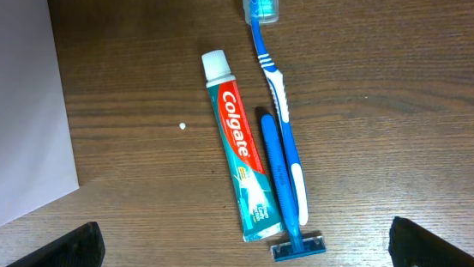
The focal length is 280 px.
Question: Should a helper move the container seen at [7, 111] left or right, as seen here, to put it in line with the gripper?
Answer: right

Question: Image-space vertical direction needed to move the container seen at [7, 111] onto the toothpaste tube: up or down?
Answer: down

Question: Imagine someone sliding the container seen at [7, 111] over to the toothpaste tube. Right or left, in the image?
Answer: right

